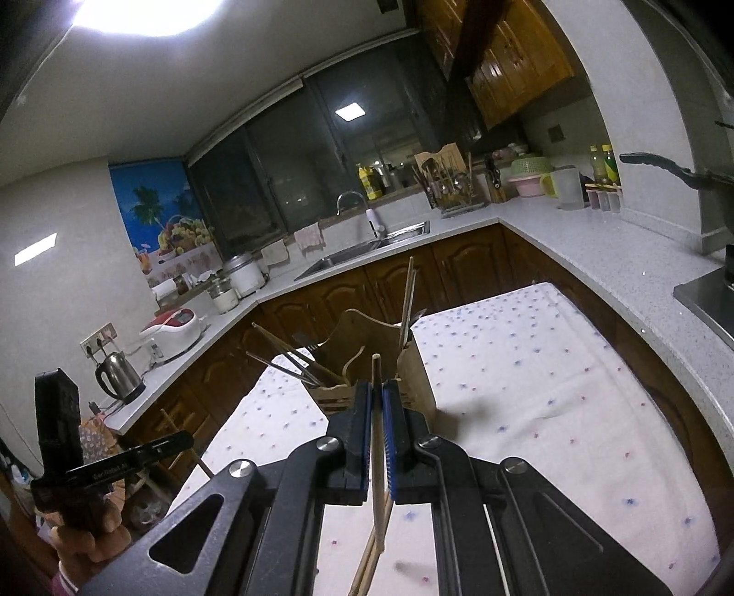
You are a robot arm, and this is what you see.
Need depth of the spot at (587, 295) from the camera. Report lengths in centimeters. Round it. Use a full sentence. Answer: The spot at (587, 295) is at a depth of 46 centimeters.
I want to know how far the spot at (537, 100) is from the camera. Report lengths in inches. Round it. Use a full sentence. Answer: The distance from the camera to the spot at (537, 100) is 29 inches.
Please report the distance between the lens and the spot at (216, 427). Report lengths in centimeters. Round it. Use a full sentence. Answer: The camera sees the spot at (216, 427) at a depth of 109 centimeters.
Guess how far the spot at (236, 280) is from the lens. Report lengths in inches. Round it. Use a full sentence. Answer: The spot at (236, 280) sits 70 inches from the camera.
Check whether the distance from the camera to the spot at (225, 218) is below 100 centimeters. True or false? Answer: False
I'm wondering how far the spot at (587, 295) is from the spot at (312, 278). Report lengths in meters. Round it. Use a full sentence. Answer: Measured point to point, the spot at (312, 278) and the spot at (587, 295) are 1.28 meters apart.
